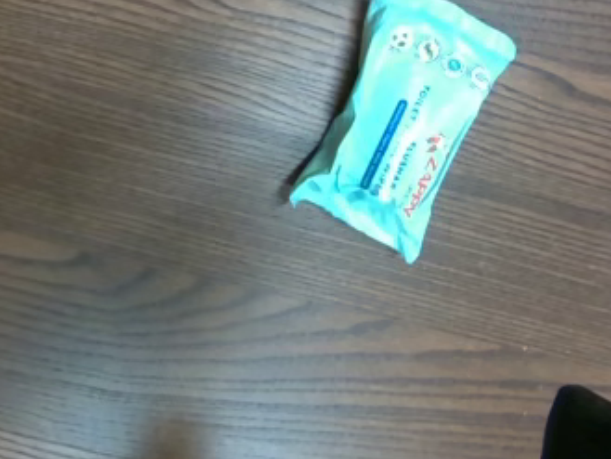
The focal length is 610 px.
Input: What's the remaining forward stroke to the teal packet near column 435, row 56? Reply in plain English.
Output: To be level with the teal packet near column 435, row 56, the gripper must still advance 0.234 m.
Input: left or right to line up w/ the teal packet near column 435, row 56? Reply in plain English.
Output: Aligning the TCP with the teal packet near column 435, row 56 requires a shift to the right.
